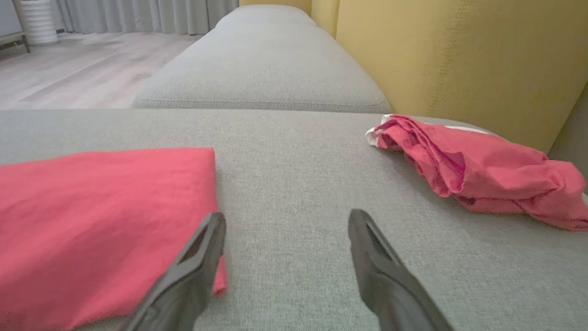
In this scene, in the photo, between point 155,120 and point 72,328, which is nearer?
point 72,328

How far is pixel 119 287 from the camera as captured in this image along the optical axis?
158 mm

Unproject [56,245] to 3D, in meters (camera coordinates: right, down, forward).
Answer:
(-0.128, 0.043, 0.157)

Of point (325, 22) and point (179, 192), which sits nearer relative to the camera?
point (179, 192)

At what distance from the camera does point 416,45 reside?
0.634m

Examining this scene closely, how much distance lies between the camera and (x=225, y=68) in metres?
0.701

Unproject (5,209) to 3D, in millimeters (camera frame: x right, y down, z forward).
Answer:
(-173, 25, 172)

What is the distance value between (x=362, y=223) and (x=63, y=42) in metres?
3.748

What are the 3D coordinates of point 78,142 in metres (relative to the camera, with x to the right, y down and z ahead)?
(-0.224, -0.024, 0.314)

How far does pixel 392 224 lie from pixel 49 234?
22.7cm

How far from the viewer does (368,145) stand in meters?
0.355

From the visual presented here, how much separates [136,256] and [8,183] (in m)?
0.113

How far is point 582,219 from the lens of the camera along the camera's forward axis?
25.0 centimetres

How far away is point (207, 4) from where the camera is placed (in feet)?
11.008

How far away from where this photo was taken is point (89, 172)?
209mm

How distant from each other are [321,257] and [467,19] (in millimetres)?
514

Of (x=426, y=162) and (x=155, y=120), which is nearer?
(x=426, y=162)

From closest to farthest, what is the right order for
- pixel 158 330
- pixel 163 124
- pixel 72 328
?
pixel 158 330
pixel 72 328
pixel 163 124

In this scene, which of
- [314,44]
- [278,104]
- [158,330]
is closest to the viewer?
[158,330]

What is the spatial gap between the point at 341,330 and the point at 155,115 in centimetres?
35.4

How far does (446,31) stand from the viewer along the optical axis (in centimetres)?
55.7

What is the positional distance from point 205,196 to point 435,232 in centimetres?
17.4

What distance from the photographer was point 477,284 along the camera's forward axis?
0.199m
